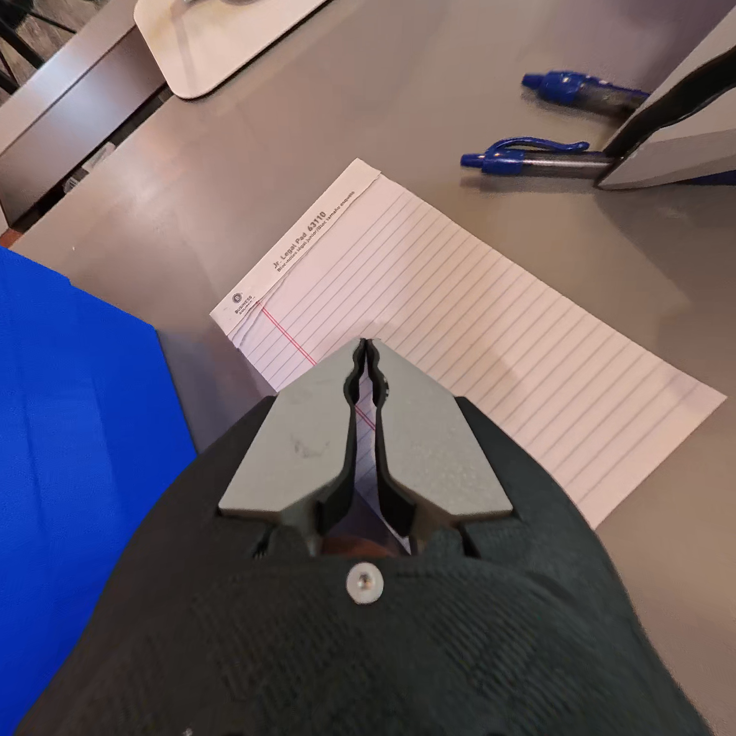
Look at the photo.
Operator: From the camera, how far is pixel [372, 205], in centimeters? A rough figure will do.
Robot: Roughly 18 centimeters from the viewpoint.
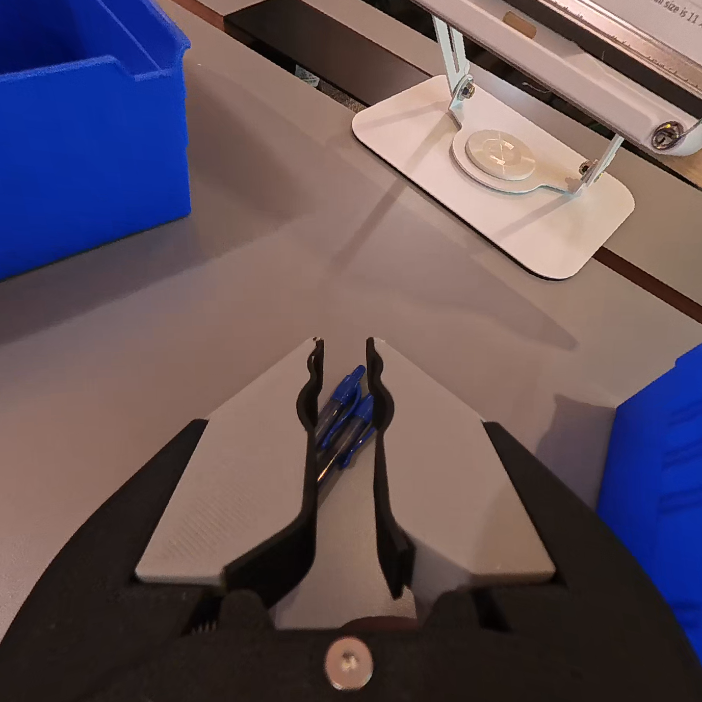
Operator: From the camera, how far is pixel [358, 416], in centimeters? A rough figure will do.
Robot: Roughly 22 centimeters from the viewpoint.
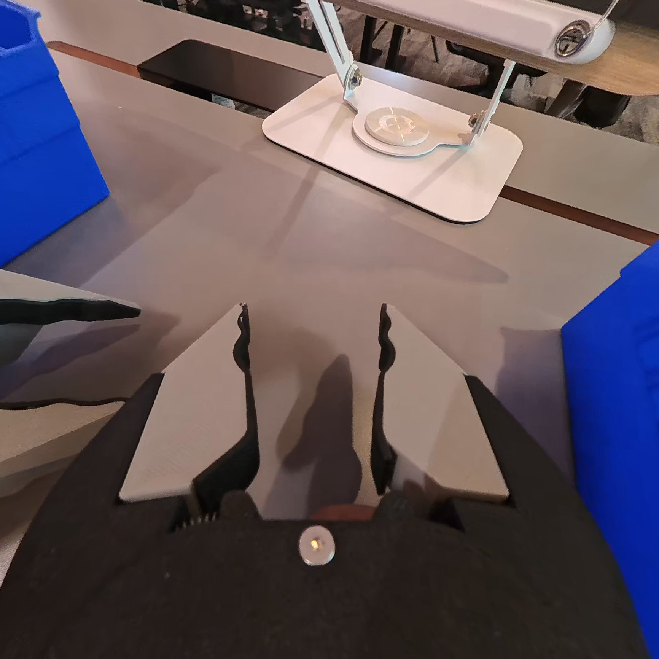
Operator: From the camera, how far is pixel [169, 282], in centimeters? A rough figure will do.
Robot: Roughly 20 centimeters from the viewpoint.
